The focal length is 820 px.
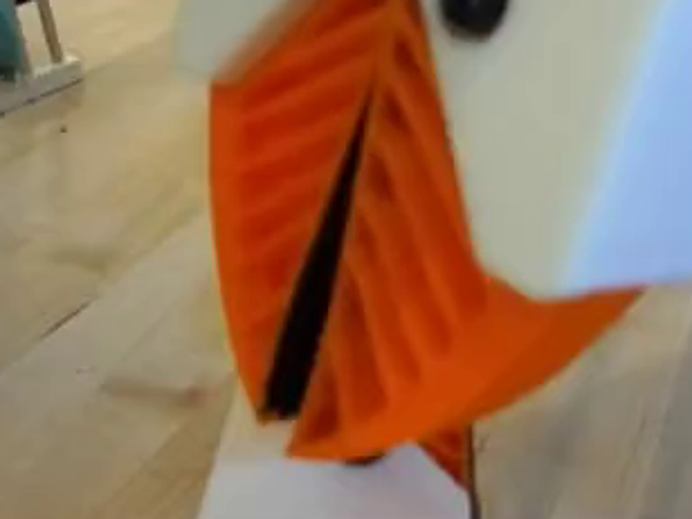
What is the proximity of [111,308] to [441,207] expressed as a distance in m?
0.341

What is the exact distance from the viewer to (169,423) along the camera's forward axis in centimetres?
37.0

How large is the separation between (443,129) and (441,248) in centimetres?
1.7

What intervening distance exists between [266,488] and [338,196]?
0.051 meters

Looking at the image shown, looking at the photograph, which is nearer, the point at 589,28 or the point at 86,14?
the point at 589,28

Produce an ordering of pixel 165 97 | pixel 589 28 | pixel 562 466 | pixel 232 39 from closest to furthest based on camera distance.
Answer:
pixel 589 28 → pixel 232 39 → pixel 562 466 → pixel 165 97

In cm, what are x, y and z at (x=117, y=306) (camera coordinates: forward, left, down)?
(43.2, 11.2, 2.3)

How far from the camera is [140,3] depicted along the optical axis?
751 mm

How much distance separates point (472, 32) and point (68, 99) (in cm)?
55.0

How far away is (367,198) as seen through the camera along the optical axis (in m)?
0.129

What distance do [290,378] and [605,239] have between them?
0.072 meters

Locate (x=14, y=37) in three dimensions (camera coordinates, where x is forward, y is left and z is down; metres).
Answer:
(0.569, 0.213, -0.146)

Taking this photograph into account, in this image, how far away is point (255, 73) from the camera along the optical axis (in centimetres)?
14.6

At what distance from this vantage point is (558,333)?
0.111 metres

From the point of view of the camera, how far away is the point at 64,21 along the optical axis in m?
0.714

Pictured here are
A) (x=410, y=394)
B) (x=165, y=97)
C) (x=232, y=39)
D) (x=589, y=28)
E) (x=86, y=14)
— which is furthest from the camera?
(x=86, y=14)

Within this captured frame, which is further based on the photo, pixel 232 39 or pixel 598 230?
pixel 232 39

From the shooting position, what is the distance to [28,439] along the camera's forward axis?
36.5 centimetres

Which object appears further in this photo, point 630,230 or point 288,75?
point 288,75

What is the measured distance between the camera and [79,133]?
0.566 meters

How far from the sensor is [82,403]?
0.380 metres

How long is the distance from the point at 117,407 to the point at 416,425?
0.278 m

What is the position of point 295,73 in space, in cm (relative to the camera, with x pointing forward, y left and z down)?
(14.0, 0.8, -3.2)
